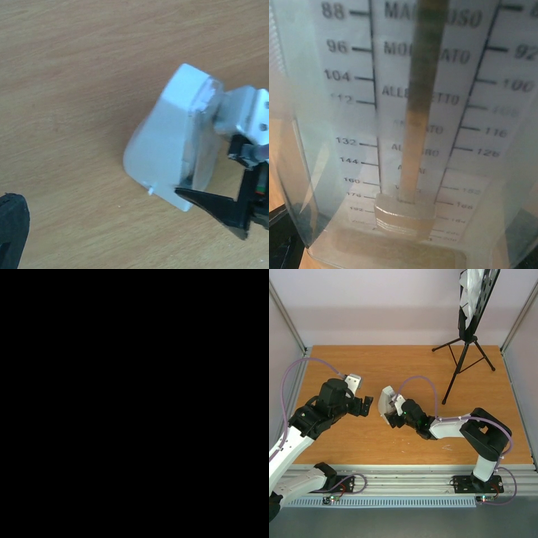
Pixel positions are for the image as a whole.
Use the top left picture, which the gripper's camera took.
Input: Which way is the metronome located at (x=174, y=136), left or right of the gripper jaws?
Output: Looks like right.
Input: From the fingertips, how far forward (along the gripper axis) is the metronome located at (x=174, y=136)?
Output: Roughly 5.3 inches ahead of the tips.
